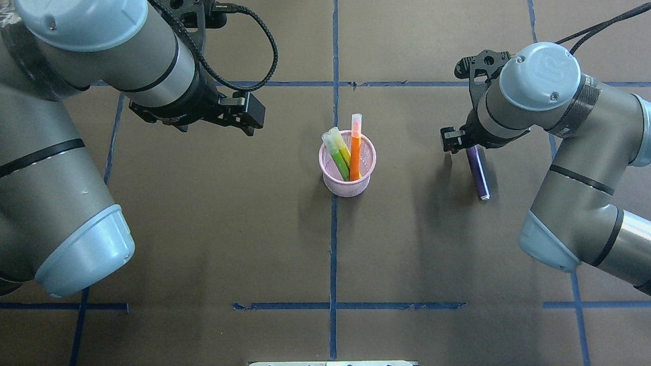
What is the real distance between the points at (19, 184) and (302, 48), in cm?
63.6
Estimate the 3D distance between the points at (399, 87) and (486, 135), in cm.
26.7
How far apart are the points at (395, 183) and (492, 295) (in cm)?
24.2
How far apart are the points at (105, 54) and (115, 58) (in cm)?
1.1
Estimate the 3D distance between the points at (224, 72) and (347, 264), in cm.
42.9
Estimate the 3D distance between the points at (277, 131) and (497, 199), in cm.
40.9
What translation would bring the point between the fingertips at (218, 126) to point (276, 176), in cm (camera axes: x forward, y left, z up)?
19.8, -4.9, -8.2
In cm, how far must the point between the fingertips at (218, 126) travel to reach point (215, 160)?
22.5
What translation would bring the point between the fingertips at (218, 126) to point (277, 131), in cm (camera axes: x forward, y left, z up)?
22.5, -4.8, -0.3
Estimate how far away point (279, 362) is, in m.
0.716
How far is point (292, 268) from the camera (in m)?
0.779
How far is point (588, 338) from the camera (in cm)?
74.2
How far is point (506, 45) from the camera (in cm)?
93.1
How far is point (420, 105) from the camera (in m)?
0.885
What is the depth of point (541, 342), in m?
0.738
